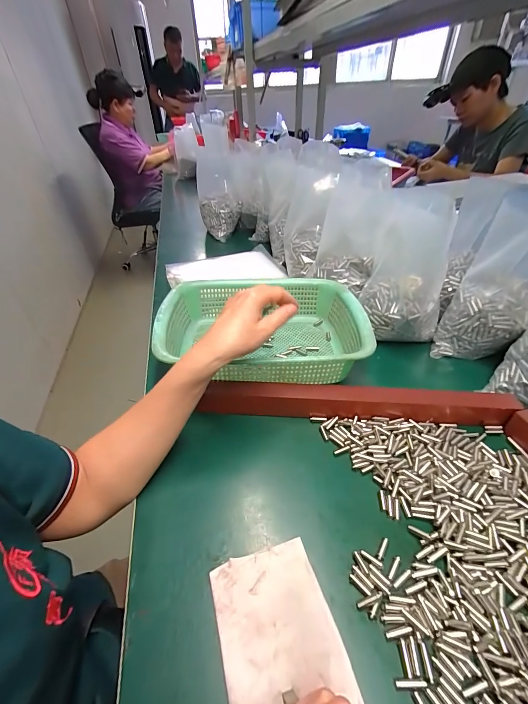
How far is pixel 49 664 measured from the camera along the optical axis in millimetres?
188

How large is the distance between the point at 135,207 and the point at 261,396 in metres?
2.17

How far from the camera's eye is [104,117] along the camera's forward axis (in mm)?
1727

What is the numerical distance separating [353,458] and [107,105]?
2272 millimetres

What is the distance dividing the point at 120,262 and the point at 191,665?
268.5cm

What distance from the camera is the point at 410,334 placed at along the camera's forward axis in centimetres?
50.0

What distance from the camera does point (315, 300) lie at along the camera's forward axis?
1.845 ft

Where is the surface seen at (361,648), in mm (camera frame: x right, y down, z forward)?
(75, 227, 238)

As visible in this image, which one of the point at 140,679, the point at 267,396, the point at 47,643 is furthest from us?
the point at 267,396

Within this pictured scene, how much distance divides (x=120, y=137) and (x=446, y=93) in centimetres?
165.1

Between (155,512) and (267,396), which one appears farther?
(267,396)

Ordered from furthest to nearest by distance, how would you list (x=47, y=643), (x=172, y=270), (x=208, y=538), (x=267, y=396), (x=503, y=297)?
(x=172, y=270) → (x=503, y=297) → (x=267, y=396) → (x=208, y=538) → (x=47, y=643)

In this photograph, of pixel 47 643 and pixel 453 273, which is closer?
pixel 47 643

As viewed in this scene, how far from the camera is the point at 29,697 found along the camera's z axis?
0.17m

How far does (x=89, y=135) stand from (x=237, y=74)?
1.08 metres

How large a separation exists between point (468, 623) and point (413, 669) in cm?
5.4

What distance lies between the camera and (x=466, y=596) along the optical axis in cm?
25.0

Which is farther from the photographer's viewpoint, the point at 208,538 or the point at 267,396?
the point at 267,396

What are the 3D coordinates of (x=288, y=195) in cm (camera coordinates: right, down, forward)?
(5.8, -37.0, 73.3)

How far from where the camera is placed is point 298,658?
23.0cm

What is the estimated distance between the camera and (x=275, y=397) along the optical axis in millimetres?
388

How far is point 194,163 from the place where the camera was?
4.770 feet

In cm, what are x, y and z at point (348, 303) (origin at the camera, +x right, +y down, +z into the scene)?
(13.5, -7.8, 49.5)
